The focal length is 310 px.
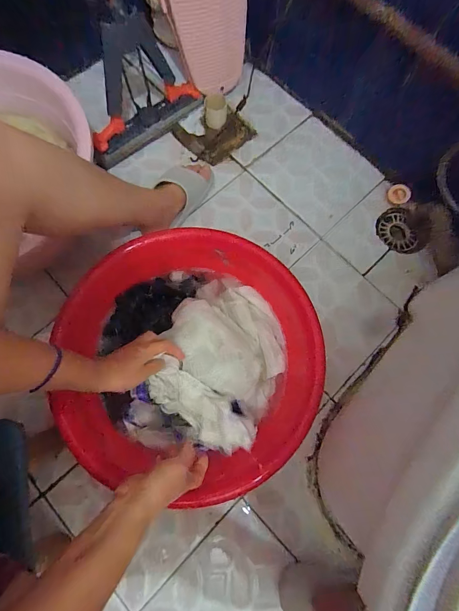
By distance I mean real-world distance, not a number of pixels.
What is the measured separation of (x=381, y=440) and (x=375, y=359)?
15.5cm

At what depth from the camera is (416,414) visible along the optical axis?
56.2 centimetres

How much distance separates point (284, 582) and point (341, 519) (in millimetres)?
141

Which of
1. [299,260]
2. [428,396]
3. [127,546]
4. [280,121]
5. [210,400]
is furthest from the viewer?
[280,121]

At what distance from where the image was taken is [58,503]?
1.800 ft

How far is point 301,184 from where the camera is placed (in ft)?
2.459

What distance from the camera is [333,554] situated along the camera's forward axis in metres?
0.523

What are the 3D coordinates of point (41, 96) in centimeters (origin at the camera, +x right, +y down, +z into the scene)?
(-35.6, -39.8, 59.5)

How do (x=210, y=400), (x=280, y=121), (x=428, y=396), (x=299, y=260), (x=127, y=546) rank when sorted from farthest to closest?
(x=280, y=121) > (x=299, y=260) > (x=428, y=396) > (x=210, y=400) > (x=127, y=546)

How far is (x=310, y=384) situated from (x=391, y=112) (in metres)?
0.612

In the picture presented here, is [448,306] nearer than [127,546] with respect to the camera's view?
No

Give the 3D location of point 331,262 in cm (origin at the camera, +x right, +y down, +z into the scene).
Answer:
(22.1, -9.4, 68.4)

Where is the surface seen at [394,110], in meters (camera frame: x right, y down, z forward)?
(0.352, -0.417, 0.670)

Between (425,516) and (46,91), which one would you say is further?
(46,91)

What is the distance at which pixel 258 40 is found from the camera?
0.747 metres

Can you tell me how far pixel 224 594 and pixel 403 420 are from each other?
1.403 ft

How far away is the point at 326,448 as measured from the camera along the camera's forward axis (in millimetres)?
611

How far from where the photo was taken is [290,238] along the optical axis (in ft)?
2.311

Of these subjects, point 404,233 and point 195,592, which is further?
point 404,233

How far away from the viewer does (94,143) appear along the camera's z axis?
677 millimetres

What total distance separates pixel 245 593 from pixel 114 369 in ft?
1.492

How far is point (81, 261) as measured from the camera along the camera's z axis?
67.6cm

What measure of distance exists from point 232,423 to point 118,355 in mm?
201
